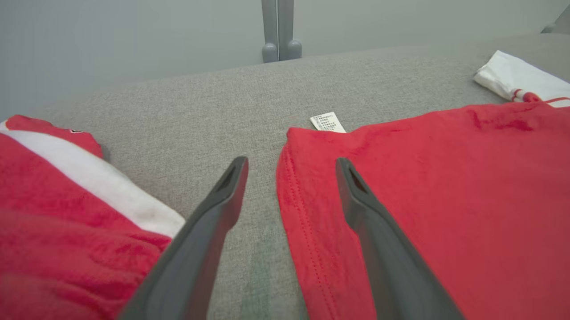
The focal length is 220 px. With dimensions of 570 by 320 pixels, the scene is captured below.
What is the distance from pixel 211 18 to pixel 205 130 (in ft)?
1.299

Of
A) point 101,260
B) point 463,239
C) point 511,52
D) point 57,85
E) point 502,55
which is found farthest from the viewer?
point 57,85

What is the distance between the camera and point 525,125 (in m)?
0.194

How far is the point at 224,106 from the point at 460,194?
0.224 m

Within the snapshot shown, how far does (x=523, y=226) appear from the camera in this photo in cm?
14.5

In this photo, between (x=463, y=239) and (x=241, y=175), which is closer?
(x=241, y=175)

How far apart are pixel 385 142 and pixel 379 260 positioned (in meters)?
0.149

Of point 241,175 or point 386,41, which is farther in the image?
point 386,41

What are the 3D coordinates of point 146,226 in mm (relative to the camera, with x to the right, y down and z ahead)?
(-75, 39, 115)

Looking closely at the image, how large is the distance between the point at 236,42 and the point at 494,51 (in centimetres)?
49.9

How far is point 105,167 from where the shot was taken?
0.392ft

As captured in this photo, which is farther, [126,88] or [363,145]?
[126,88]

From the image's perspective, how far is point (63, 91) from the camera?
0.518 metres

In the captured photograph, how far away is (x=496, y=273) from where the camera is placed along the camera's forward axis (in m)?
0.131

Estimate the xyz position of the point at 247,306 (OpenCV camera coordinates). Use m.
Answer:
(-0.022, 0.091, 0.126)

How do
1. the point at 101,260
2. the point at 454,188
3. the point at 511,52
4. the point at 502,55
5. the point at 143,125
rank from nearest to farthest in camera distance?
the point at 101,260, the point at 454,188, the point at 143,125, the point at 502,55, the point at 511,52

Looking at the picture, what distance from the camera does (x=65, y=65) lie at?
473 millimetres

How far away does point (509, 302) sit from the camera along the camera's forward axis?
0.121 metres

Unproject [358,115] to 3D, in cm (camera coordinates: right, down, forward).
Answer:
(7.3, -3.8, 21.6)

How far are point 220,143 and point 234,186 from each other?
11.8cm

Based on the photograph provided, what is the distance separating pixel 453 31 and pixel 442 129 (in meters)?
0.662

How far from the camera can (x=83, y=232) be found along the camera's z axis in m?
0.098

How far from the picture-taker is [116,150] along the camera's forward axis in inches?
7.66
